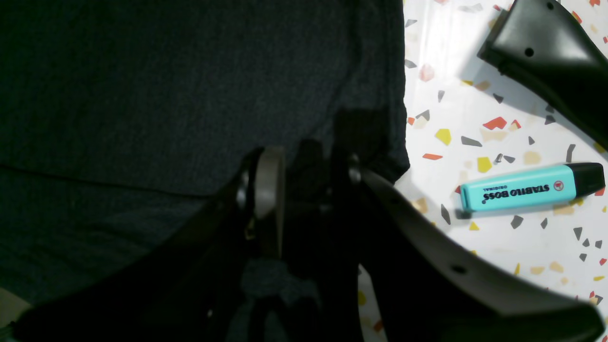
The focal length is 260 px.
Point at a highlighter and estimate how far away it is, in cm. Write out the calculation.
Pixel: (558, 183)
Edge pixels: (529, 170), (535, 205)
Span in the image = sqrt((535 - 529)**2 + (205 - 170)**2) = 36 px
Real span ~ 2.4 cm
Depth = focal length * real span / span in the image = 260 * 2.4 / 36 = 17.3 cm
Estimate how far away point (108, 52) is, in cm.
19.5
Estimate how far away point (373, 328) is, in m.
0.189
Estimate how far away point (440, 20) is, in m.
0.194
